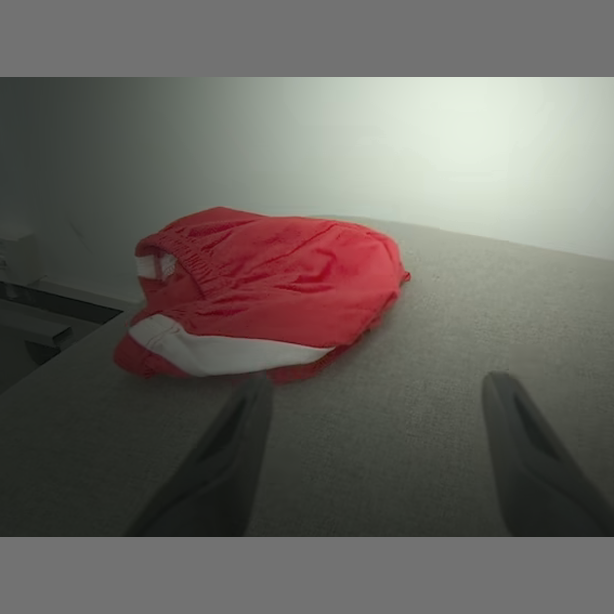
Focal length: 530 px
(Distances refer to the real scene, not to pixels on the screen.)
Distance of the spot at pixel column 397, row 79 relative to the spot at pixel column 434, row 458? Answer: 54.5 centimeters.
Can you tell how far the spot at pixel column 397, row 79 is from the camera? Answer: 65.8 centimeters.
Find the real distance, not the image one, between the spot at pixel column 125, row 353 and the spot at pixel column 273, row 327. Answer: 7.9 centimeters.
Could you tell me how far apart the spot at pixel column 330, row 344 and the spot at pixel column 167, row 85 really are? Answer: 63.2 centimeters.
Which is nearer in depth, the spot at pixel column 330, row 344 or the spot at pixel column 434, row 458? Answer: The spot at pixel column 434, row 458.
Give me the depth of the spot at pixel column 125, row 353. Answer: 28.7 centimeters.
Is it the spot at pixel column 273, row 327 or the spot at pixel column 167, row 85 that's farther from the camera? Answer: The spot at pixel column 167, row 85.
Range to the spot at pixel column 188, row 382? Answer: 30.1 centimeters.
